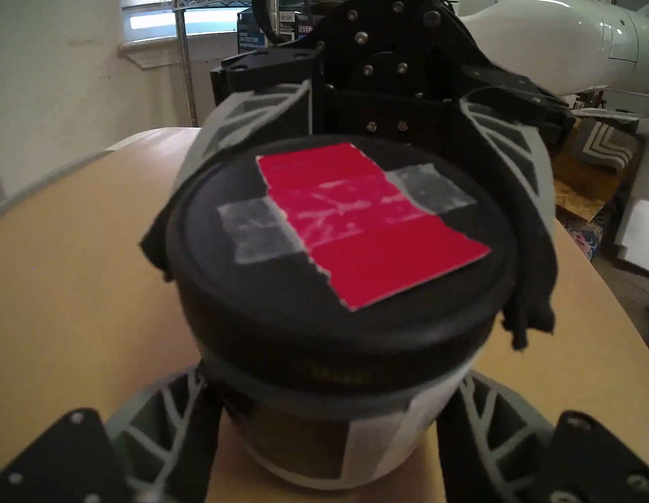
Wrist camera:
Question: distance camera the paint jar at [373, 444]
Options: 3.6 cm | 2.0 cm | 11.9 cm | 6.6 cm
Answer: 6.6 cm

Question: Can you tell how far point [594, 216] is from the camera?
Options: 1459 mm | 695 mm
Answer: 1459 mm

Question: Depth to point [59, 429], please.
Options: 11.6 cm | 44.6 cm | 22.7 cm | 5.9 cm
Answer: 5.9 cm

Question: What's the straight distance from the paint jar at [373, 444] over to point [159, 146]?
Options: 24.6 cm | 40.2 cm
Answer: 40.2 cm

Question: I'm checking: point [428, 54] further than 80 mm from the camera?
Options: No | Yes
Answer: Yes

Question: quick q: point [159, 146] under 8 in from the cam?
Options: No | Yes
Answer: No

